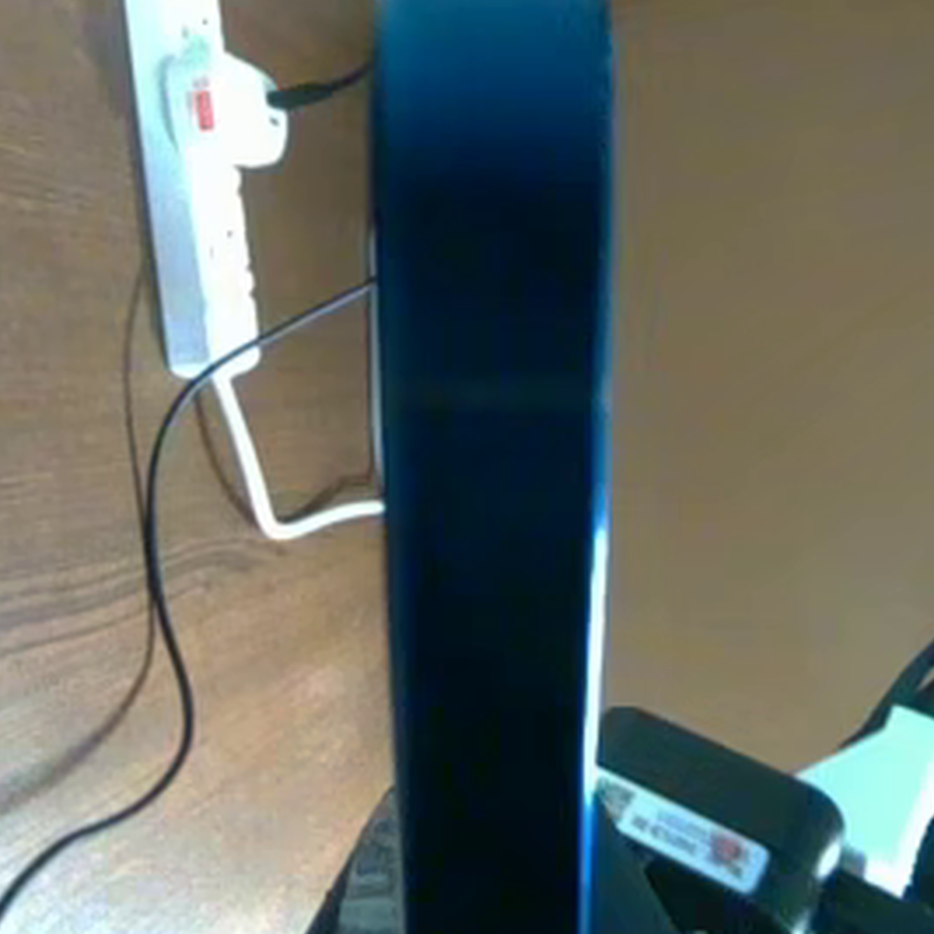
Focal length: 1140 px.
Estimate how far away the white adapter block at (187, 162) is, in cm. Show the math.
True span ~ 4.7 cm
Opposite edges: (140, 168), (238, 157)
Span in the image = sqrt((238 - 140)**2 + (168 - 157)**2) = 99 px
Depth = focal length * true span / span in the image = 1140 * 4.7 / 99 = 54.1 cm
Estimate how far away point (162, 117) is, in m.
0.55
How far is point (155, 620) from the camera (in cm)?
52.5
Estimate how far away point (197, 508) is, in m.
0.57
